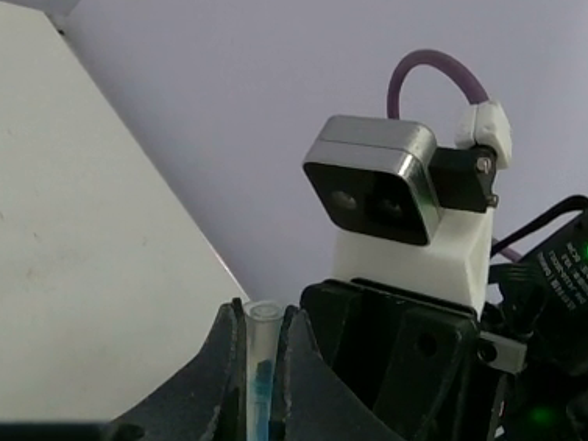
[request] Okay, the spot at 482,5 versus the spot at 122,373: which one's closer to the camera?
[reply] The spot at 122,373.
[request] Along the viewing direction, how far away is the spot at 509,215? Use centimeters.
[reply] 74.6cm.
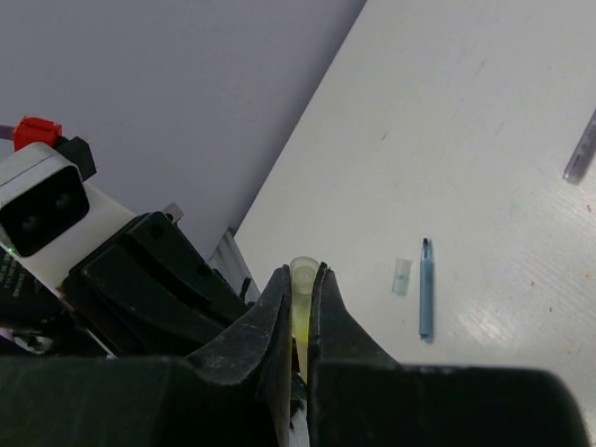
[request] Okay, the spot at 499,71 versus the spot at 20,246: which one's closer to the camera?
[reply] The spot at 20,246.
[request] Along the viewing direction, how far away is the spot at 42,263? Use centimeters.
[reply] 22.6cm.
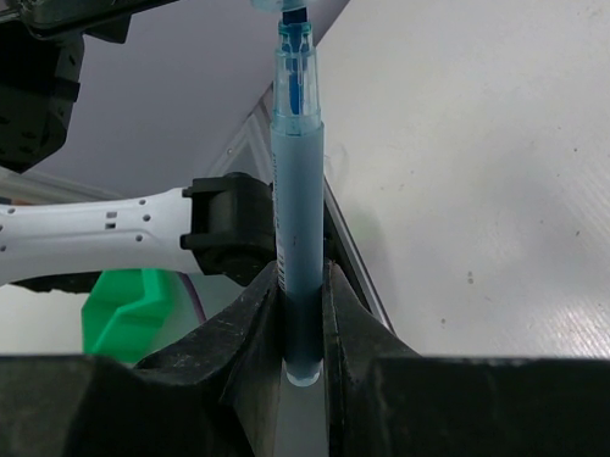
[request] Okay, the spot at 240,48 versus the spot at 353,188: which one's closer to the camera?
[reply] The spot at 353,188.
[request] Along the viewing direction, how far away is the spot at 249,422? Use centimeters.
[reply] 8.1cm.
